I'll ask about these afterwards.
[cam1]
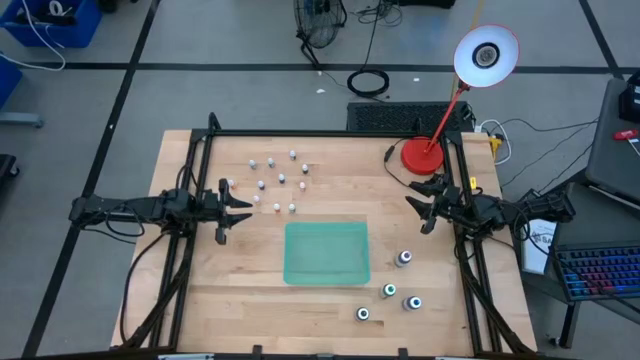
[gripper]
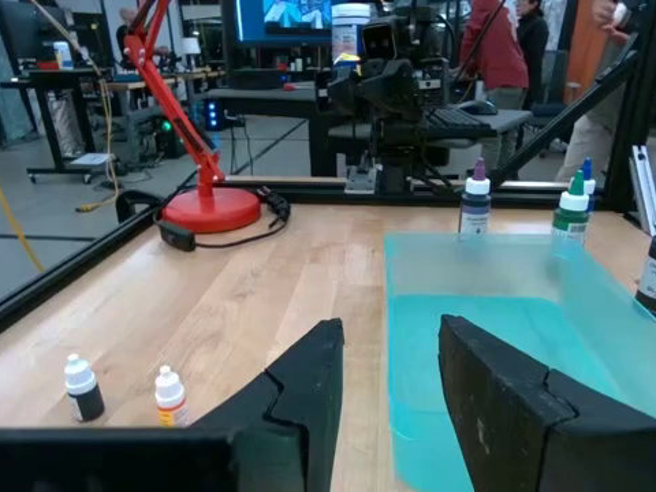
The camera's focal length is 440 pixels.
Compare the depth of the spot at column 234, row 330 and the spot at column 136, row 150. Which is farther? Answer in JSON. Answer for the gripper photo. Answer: {"estimate": "spot at column 136, row 150"}
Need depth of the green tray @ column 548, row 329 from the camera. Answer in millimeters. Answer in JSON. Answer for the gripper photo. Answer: {"estimate_mm": 394}
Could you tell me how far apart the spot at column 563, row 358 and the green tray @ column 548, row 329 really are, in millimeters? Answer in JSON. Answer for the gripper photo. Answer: {"estimate_mm": 44}
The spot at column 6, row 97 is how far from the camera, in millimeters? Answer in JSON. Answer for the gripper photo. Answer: {"estimate_mm": 5364}
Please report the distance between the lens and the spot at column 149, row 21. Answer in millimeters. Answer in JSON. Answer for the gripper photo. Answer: {"estimate_mm": 679}
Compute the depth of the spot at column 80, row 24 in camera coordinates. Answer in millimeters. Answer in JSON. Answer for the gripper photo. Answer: {"estimate_mm": 4065}
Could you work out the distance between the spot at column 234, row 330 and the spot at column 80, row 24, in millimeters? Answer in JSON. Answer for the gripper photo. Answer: {"estimate_mm": 4719}
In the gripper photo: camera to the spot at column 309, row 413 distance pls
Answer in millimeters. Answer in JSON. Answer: {"estimate_mm": 63}
